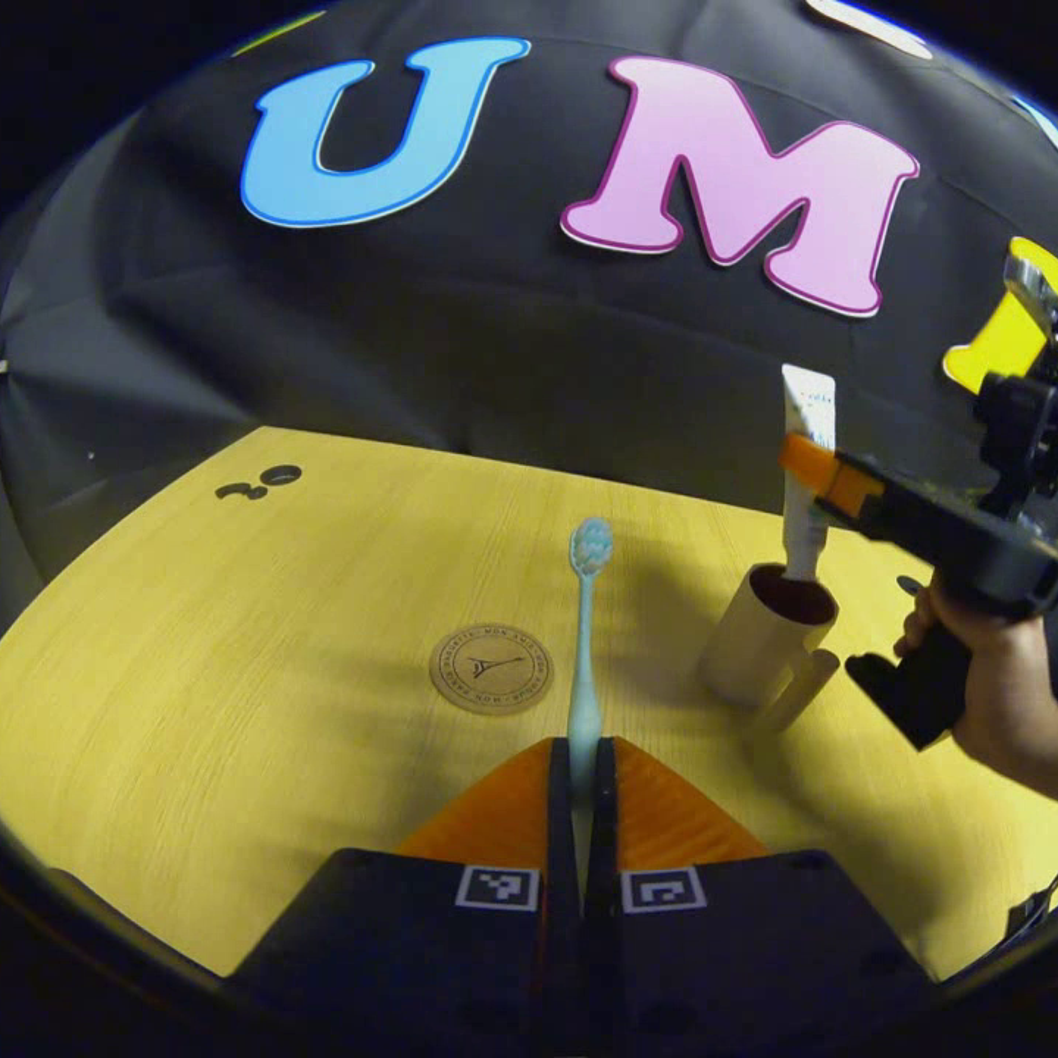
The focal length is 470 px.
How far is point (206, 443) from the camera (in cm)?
47.8
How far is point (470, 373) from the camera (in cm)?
47.9
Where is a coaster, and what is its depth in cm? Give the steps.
Position in the image: (490, 667)
Endpoints: (429, 669), (553, 669)
Size in pixels = 553 − 429 = 124 px
Actual size ≈ 8.7 cm
Distance = focal length × actual size / size in pixels = 470 × 8.7 / 124 = 33.0 cm
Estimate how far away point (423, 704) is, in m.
0.274
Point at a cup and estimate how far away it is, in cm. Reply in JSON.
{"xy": [766, 637], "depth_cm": 28.6}
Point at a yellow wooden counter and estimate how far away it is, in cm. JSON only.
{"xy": [235, 692], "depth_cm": 23.4}
